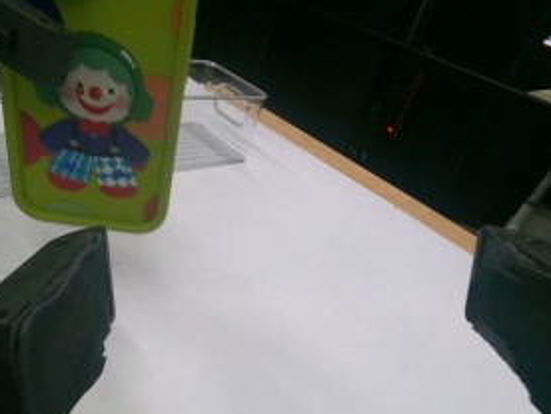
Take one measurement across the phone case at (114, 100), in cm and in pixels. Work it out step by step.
True size ≈ 7.4 cm
Endpoints: (2, 87), (181, 108)
Size in pixels = √((181 − 2)² + (108 − 87)²) = 180 px
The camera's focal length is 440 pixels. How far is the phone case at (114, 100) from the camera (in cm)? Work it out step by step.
Distance from the camera = focal length × true size / size in pixels = 440 × 7.4 / 180 = 18.1 cm
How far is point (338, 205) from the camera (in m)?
0.439
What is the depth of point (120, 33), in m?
0.171
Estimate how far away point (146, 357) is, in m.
0.230
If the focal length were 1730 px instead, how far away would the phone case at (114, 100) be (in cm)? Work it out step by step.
Distance from the camera = focal length × true size / size in pixels = 1730 × 7.4 / 180 = 71.1 cm
